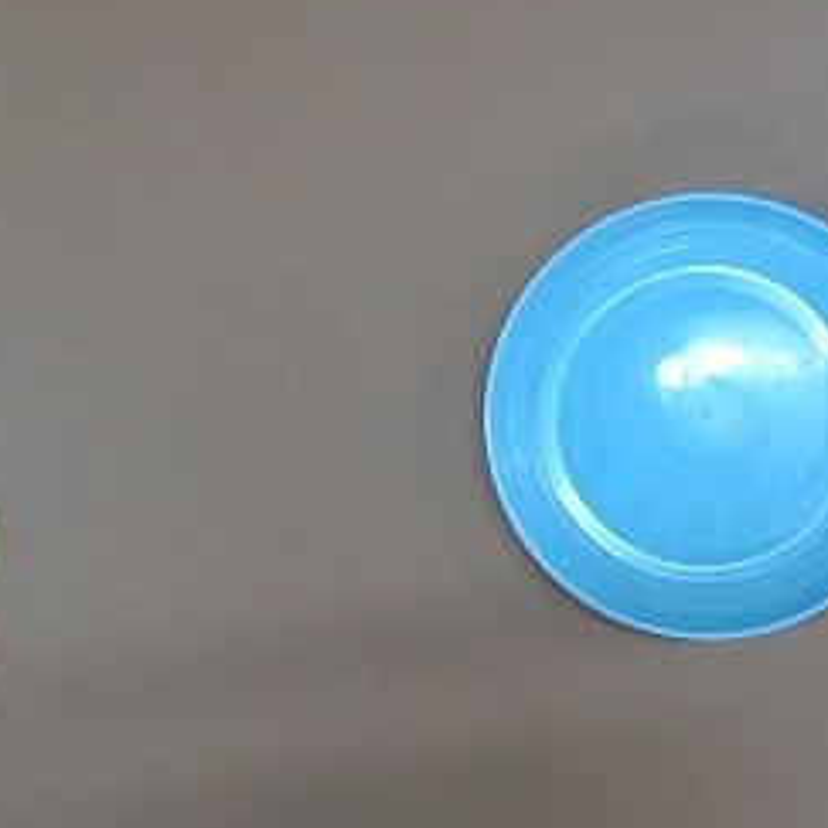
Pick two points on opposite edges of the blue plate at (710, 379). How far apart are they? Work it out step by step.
Actual size ~ 19.7 cm
Edge pixels: (708, 195), (708, 638)
Size in pixels = 638 - 195 = 443 px
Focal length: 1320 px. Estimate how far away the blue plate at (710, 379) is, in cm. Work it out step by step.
Depth = focal length * actual size / size in pixels = 1320 * 19.7 / 443 = 58.7 cm
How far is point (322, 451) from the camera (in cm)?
63.1
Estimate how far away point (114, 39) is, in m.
0.641
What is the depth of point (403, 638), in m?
0.626
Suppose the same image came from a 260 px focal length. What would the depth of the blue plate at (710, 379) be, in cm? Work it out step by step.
Depth = focal length * actual size / size in pixels = 260 * 19.7 / 443 = 11.6 cm
